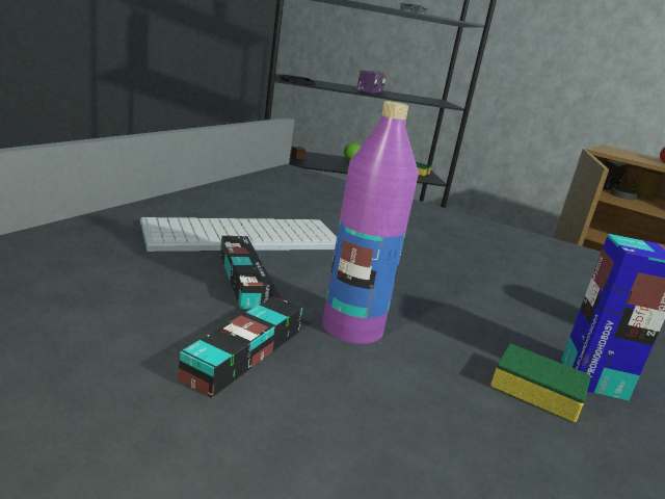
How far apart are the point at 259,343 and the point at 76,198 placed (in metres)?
0.542

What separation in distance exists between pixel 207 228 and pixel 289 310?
0.350 metres

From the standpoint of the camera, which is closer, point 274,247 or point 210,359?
point 210,359

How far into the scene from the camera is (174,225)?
96.4 cm

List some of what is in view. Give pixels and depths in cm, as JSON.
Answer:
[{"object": "box", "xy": [619, 316], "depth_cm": 65.5}, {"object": "sponge", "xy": [541, 382], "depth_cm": 63.7}]

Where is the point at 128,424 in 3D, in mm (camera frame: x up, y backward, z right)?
(-169, -515, -197)

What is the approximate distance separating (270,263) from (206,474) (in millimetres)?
475

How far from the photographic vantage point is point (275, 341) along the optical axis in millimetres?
666

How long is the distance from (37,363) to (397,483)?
0.399 m

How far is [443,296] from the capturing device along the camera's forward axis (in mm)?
900

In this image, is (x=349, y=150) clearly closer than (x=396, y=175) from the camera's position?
No

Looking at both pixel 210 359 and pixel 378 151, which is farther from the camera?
pixel 378 151

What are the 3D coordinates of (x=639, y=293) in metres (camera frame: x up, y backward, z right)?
(-0.053, -0.642, 0.368)

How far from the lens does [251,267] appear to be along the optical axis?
0.799m

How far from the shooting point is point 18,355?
58.6cm

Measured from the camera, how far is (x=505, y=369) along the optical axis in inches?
25.81

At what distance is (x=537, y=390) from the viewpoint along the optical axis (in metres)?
0.641

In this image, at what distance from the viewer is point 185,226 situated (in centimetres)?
96.8
